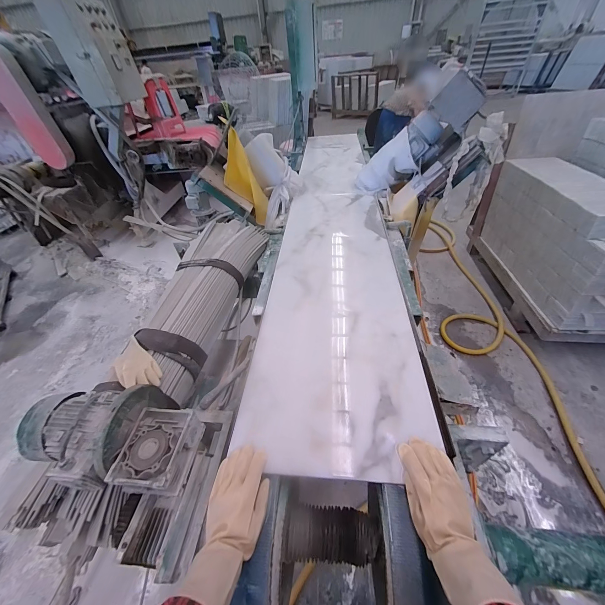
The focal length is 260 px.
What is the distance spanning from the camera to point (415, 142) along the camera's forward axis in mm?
1233

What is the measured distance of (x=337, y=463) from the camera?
1.767ft

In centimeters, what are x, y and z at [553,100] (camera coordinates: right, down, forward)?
(145.1, -117.0, 151.3)

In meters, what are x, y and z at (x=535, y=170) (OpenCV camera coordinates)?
(1.391, -0.786, 1.563)

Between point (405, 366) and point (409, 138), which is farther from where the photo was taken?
point (409, 138)

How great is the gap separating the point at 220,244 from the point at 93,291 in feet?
5.34

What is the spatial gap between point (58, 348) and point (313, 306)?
6.261 ft

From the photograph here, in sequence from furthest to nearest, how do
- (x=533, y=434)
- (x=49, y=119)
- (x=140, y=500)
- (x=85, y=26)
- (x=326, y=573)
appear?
1. (x=49, y=119)
2. (x=85, y=26)
3. (x=533, y=434)
4. (x=326, y=573)
5. (x=140, y=500)

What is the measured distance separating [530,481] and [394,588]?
1104mm

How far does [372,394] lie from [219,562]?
1.362 ft

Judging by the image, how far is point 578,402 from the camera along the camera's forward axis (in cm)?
131.5

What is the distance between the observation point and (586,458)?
1148mm

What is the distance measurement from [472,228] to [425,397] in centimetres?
197.5

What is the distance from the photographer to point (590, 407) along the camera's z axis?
4.238ft

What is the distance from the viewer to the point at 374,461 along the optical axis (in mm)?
533

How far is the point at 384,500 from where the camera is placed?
505mm

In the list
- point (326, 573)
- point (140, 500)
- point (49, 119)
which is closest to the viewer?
point (140, 500)

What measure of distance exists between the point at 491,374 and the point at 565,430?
14.04 inches

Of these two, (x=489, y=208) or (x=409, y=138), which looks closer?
(x=409, y=138)

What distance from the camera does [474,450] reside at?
622 mm

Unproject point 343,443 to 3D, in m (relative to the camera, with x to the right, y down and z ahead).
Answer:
(0.089, 0.304, 0.564)

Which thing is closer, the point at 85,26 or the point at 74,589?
the point at 74,589

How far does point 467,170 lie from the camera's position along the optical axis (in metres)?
1.27
